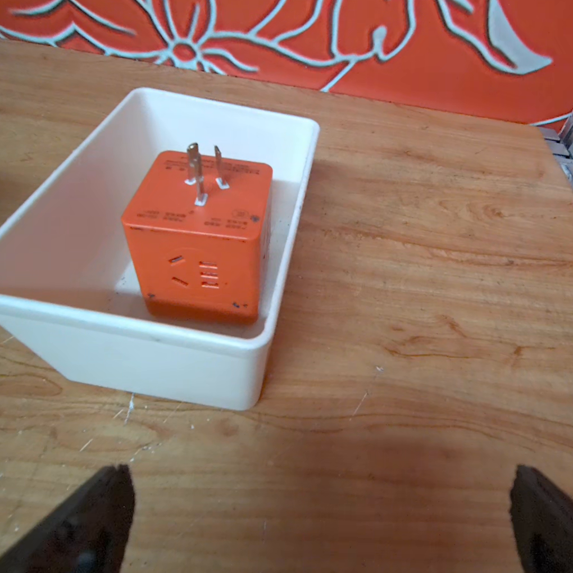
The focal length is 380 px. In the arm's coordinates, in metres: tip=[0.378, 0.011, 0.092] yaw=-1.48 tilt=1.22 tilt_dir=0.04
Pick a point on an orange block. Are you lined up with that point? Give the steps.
Orange block: pixel (198, 249)
Where the gripper would land if it went straight down: (304, 553)
Error right in the image ≈ -0.057 m
Error up in the image ≈ 0.094 m
Image right, in the arm's axes = (cos(yaw), sin(yaw)) = (cos(-1.48), sin(-1.48)) = (0.091, -0.996)
Image up, in the arm's axes = (-sin(yaw), cos(yaw)) = (0.996, 0.091)
Move = error right × image right + error up × image up = -0.057 × (0.091, -0.996) + 0.094 × (0.996, 0.091) = (0.088, 0.065) m
Goal = tip + move = (0.378, 0.011) + (0.088, 0.065) = (0.466, 0.076) m
Length of the move = √(0.088² + 0.065²) = 0.109 m
Lined up (within 0.02 m)? 0.109 ≥ 0.02, so no
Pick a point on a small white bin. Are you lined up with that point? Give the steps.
Small white bin: pixel (52, 277)
Where the gripper would land if it went straight down: (304, 553)
Error right in the image ≈ -0.118 m
Error up in the image ≈ 0.082 m
Image right, in the arm's axes = (cos(yaw), sin(yaw)) = (cos(-1.48), sin(-1.48)) = (0.091, -0.996)
Image up, in the arm's axes = (-sin(yaw), cos(yaw)) = (0.996, 0.091)
Move = error right × image right + error up × image up = -0.118 × (0.091, -0.996) + 0.082 × (0.996, 0.091) = (0.071, 0.125) m
Goal = tip + move = (0.378, 0.011) + (0.071, 0.125) = (0.449, 0.136) m
Length of the move = √(0.071² + 0.125²) = 0.144 m
Lined up (within 0.02 m)? 0.144 ≥ 0.02, so no
